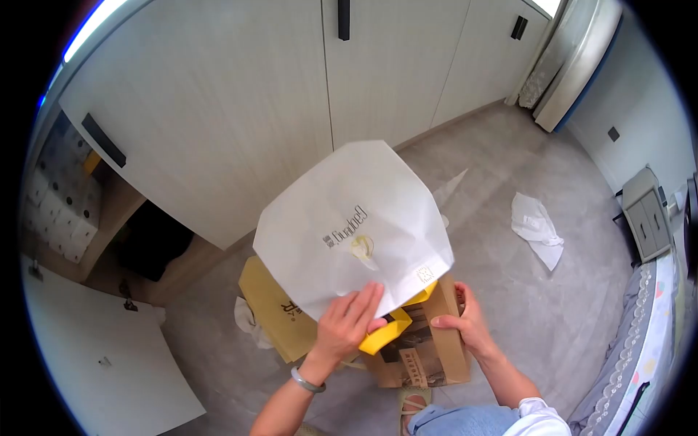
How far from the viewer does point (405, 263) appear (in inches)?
12.01

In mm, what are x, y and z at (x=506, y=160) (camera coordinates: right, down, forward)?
(648, -309, 809)

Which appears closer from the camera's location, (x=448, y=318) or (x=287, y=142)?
(x=448, y=318)

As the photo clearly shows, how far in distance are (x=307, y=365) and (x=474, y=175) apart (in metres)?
0.811

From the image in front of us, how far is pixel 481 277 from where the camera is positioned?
0.629m

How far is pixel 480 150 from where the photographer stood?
32.30 inches

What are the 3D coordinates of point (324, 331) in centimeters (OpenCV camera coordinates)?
(-5.3, 14.9, 30.0)

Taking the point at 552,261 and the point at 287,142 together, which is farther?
the point at 552,261

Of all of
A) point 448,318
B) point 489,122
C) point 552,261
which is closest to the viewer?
point 448,318

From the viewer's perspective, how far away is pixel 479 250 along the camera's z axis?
65.7 centimetres

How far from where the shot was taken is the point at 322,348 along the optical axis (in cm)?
30.1

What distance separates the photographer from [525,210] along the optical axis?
0.719 metres

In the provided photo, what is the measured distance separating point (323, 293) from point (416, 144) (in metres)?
0.709

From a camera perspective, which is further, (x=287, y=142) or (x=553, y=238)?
(x=553, y=238)

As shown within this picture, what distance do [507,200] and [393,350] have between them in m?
0.701

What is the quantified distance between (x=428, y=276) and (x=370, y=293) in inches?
3.43

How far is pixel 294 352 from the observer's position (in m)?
0.461

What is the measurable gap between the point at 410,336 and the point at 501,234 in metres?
0.540

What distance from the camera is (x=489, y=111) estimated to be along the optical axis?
94.0 cm

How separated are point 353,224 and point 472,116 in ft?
3.125

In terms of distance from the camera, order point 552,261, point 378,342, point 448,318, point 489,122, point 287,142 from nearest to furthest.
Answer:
point 378,342
point 448,318
point 287,142
point 552,261
point 489,122

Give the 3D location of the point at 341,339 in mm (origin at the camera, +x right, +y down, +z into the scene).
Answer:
(-28, 156, 290)

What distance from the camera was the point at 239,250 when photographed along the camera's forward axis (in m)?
0.642
